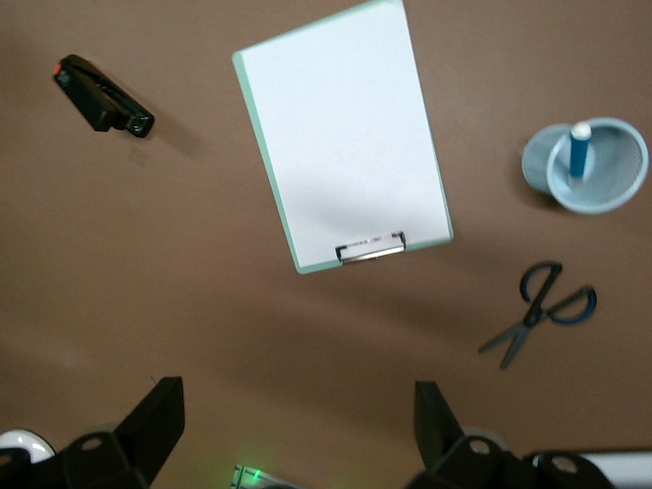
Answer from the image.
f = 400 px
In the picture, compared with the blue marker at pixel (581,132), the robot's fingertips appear lower.
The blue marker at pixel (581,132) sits 35.3 centimetres from the gripper's fingertips.
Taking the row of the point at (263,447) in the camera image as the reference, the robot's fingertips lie above it.
